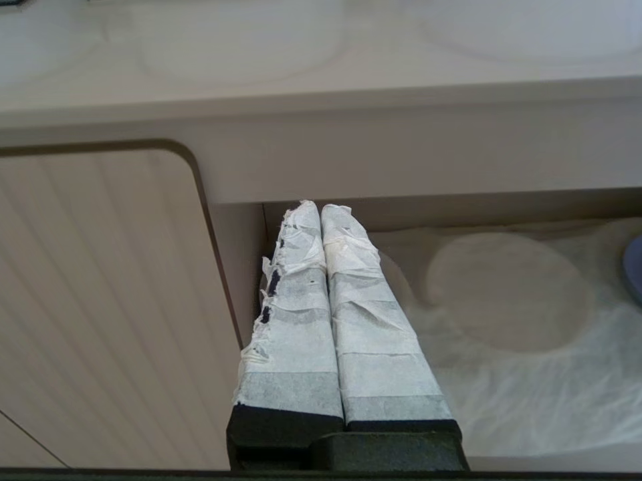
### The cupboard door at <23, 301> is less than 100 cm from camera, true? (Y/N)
Y.

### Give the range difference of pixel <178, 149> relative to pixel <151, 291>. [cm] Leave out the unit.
-10.0

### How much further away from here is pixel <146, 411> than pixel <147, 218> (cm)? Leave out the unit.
22.8

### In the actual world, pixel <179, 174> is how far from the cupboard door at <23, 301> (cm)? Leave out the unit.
24.7

